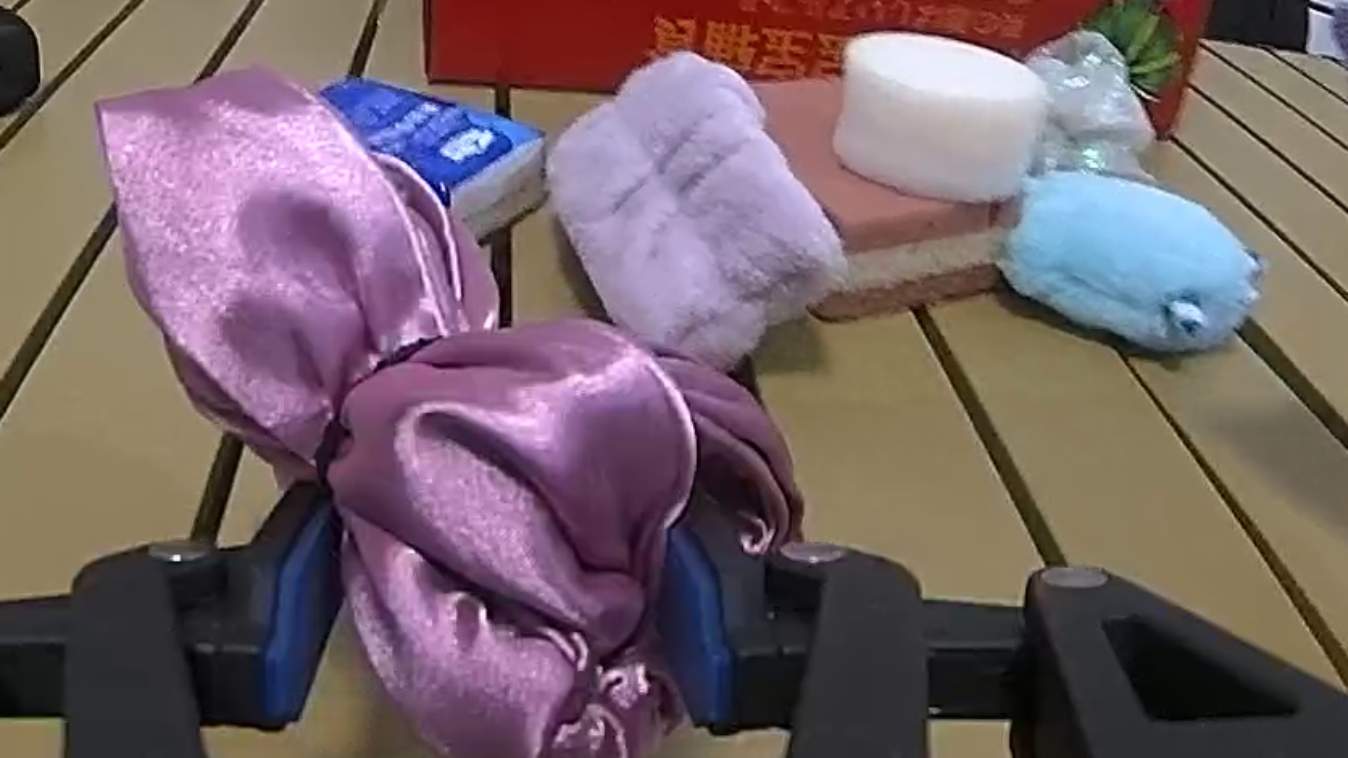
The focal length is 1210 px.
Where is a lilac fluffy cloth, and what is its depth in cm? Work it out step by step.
Location: (694, 202)
Opposite edges: (587, 277), (785, 159)
Span in the image = sqrt((785 - 587)**2 + (277 - 159)**2) = 230 px
Actual span ~ 5.6 cm
Depth = focal length * actual span / span in the image = 1210 * 5.6 / 230 = 29.5 cm
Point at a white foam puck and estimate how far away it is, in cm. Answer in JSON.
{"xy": [939, 116], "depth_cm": 31.6}
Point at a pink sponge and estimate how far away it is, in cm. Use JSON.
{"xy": [900, 216], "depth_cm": 31.6}
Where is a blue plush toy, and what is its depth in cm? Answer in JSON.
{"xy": [1131, 263], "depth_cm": 31.0}
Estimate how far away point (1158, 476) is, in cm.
26.1
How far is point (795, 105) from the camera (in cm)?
37.9
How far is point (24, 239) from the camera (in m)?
0.341
